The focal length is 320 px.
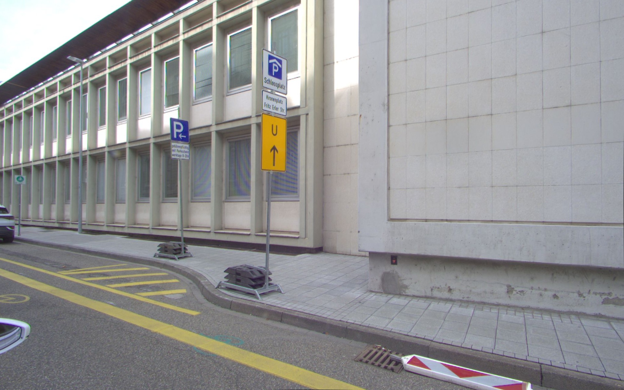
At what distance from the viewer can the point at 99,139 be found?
55.3 feet

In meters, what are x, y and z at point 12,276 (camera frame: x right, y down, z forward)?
(-6.40, 1.56, 6.82)

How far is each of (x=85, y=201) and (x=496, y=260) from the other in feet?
65.6

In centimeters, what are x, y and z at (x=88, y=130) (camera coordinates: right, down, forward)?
(-1236, -375, 1761)

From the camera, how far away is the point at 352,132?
906 centimetres

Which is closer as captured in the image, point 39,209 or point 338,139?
point 338,139

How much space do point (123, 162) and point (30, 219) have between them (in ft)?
37.0

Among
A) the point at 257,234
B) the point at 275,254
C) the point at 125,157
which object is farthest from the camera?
the point at 125,157

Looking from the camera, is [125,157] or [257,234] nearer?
[257,234]

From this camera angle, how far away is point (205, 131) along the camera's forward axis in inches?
462

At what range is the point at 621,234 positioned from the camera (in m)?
3.94

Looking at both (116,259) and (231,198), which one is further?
(231,198)

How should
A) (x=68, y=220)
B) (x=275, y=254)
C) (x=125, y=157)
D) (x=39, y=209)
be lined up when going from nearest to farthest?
(x=275, y=254) < (x=125, y=157) < (x=68, y=220) < (x=39, y=209)

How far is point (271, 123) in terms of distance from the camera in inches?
207

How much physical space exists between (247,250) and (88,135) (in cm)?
1361

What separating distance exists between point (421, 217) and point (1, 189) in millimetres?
33261

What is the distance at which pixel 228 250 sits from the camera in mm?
10102

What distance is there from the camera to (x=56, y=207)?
1973 cm

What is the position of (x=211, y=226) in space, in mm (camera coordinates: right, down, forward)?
(-3672, 898, 11593)

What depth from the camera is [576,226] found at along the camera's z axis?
415cm

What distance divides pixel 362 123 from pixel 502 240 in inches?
109

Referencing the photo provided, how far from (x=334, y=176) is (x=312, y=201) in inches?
37.7

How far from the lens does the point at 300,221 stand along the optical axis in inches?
384
